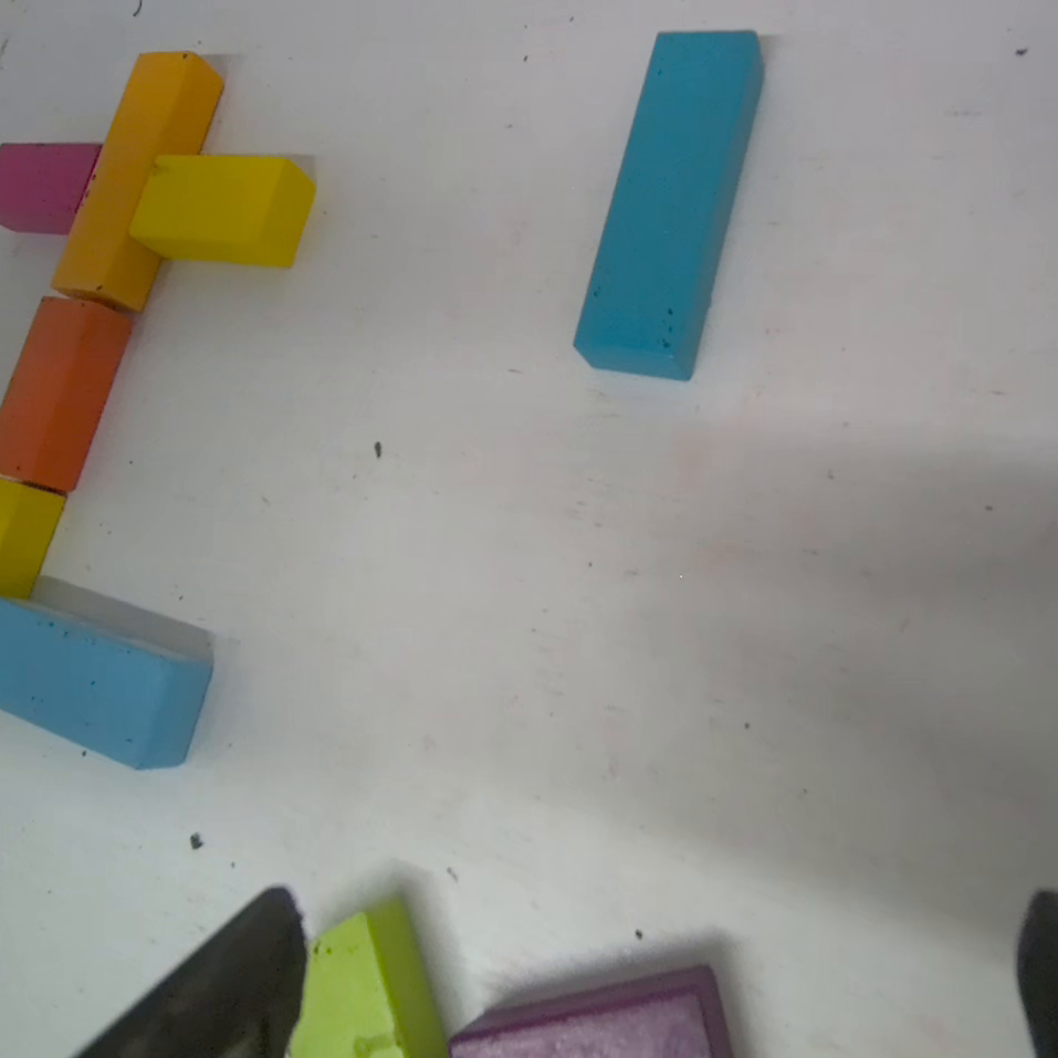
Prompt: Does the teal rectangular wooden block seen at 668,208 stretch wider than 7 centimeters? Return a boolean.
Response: False

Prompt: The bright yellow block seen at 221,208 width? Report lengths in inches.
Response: Something like 1.3 inches.

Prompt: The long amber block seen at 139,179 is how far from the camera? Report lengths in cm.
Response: Somewhere near 26.0 centimeters.

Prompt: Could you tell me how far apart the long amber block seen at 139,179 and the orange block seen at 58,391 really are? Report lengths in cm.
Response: Roughly 7.4 centimeters in a straight line.

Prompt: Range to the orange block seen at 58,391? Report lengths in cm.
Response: The orange block seen at 58,391 sits about 24.7 centimeters away.

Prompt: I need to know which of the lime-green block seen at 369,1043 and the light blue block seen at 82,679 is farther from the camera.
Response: Looks like the light blue block.

